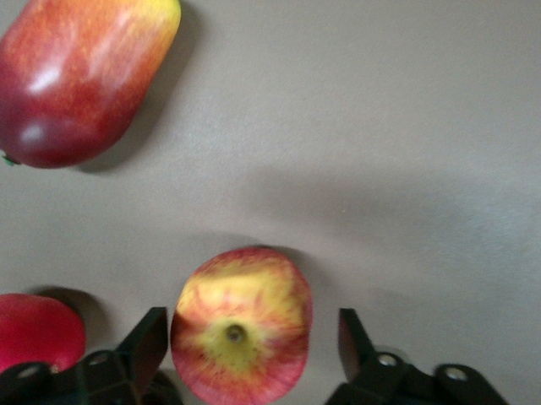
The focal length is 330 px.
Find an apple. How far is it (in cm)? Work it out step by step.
Pixel: (241, 324)
Endpoints: (172, 326), (310, 326)
Apparent span = 310 - 172 = 138 px
Real span ~ 6.2 cm
Distance from the camera = focal length * real span / apparent span = 330 * 6.2 / 138 = 14.8 cm
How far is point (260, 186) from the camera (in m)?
0.192
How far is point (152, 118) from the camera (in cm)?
19.3
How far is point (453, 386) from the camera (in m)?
0.093
